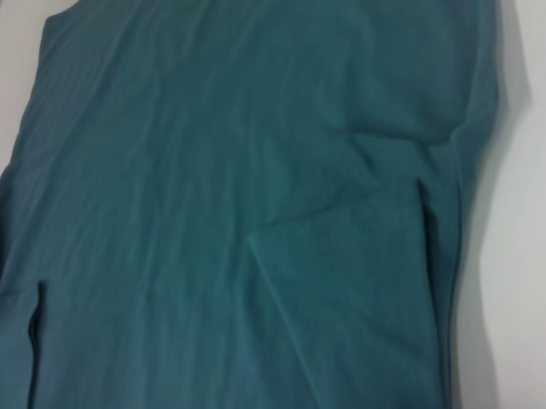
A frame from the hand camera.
In this picture, how far from the camera is the spot at (455, 189)?
A. 231 millimetres B. 122 millimetres C. 436 millimetres D. 64 millimetres
Answer: A. 231 millimetres
Estimate depth: the spot at (241, 79).
A. 212 millimetres B. 376 millimetres
Answer: B. 376 millimetres
what's the real distance the spot at (455, 189) to the spot at (241, 79)
A. 109 millimetres B. 198 millimetres C. 60 millimetres
Answer: B. 198 millimetres
From this vantage point, how far off is the spot at (235, 211)?
A. 317 millimetres B. 608 millimetres C. 1166 millimetres
Answer: A. 317 millimetres
Please compare the spot at (212, 347) and the spot at (473, 209) and say which is nearer to the camera.
A. the spot at (473, 209) B. the spot at (212, 347)
Answer: A. the spot at (473, 209)
Find the depth of the spot at (57, 243).
A. 134 millimetres B. 444 millimetres C. 200 millimetres D. 298 millimetres
Answer: B. 444 millimetres
